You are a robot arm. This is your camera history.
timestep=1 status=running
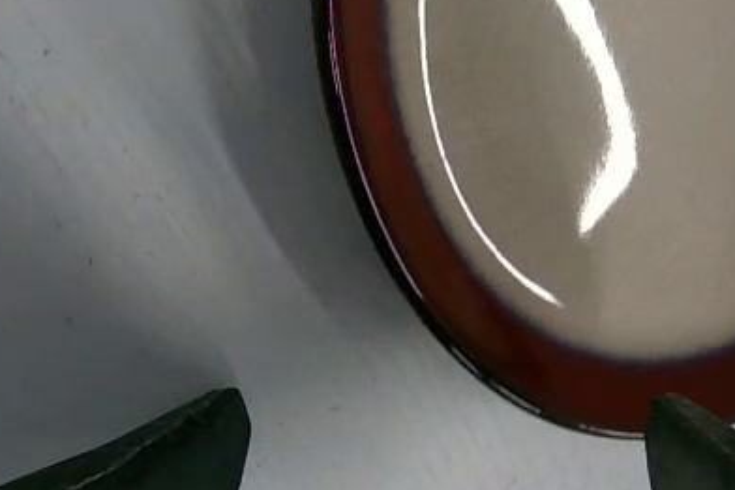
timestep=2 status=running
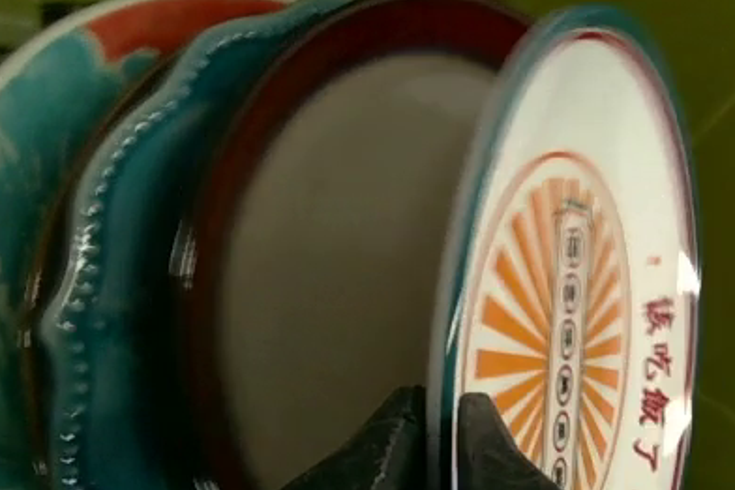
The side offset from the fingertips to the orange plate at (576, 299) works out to 1.4 inches right.
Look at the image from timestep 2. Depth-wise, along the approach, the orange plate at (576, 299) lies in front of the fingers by 2.2 inches.
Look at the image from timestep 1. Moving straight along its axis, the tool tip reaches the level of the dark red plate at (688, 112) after 2.7 inches.
